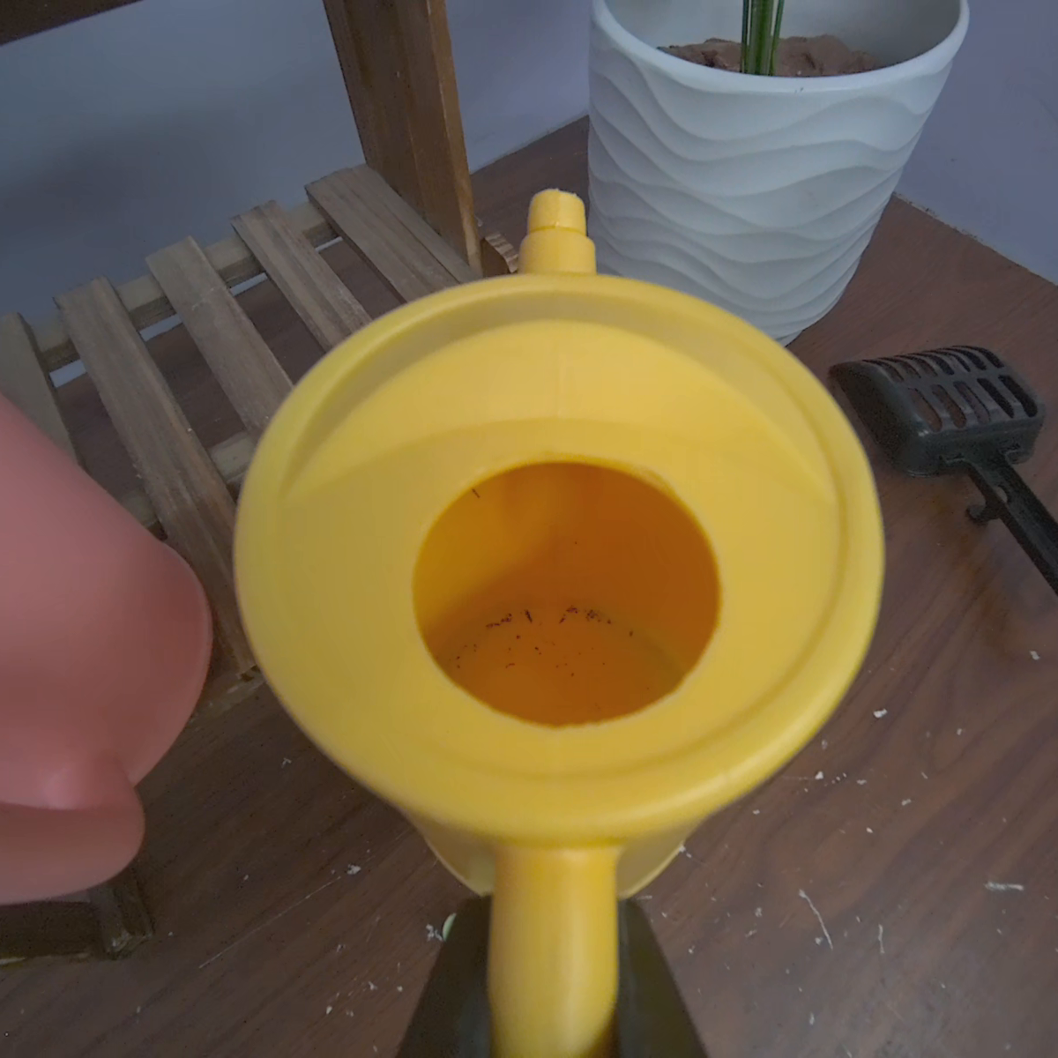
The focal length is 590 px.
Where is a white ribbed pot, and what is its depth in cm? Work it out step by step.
Location: (748, 170)
Opposite edges: (590, 171), (900, 171)
Size in the image = 900 - 590 = 310 px
Physical size ~ 18.0 cm
Depth = focal length * physical size / size in the image = 590 * 18.0 / 310 = 34.3 cm
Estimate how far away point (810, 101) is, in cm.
28.3
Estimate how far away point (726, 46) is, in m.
0.390
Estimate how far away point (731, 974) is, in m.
0.277
